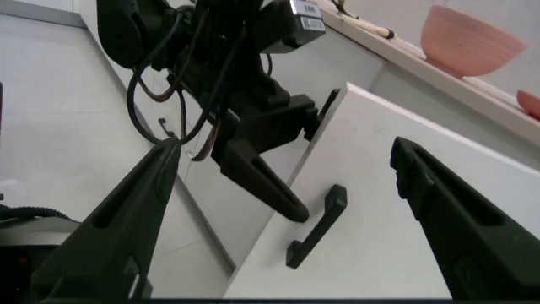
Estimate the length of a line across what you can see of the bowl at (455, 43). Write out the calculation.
Physical span ≈ 12.7 cm
Endpoints: (422, 29), (504, 64)
Span in pixels = √((504 - 422)² + (64 - 29)²) = 89 px
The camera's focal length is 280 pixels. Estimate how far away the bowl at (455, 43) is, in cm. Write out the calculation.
Distance = focal length × physical span / span in pixels = 280 × 12.7 / 89 = 40.0 cm
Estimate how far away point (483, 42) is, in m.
0.37
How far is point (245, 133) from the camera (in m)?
0.23
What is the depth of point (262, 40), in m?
0.21
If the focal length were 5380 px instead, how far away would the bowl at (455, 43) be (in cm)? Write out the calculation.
Distance = focal length × physical span / span in pixels = 5380 × 12.7 / 89 = 767.7 cm
